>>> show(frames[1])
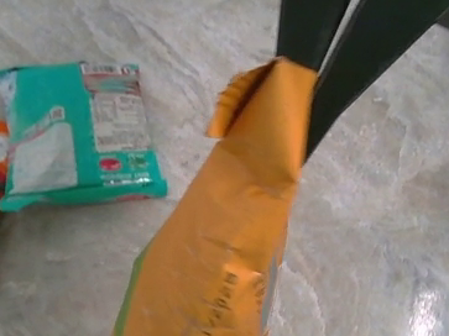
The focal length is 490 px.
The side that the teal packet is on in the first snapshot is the left.
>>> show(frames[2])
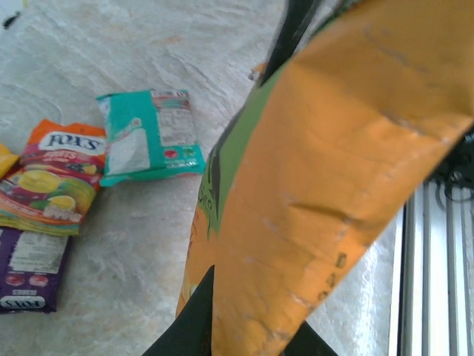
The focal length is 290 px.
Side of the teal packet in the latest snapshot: left.
